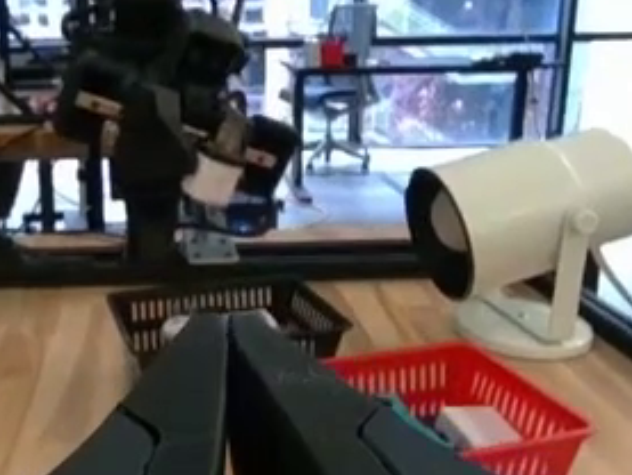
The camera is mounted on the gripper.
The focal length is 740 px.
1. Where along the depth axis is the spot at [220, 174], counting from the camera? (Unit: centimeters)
55.6
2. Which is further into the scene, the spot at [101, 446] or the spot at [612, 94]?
spot at [612, 94]
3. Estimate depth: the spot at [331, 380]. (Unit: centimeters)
8.4
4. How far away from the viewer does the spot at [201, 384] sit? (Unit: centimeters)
8.0
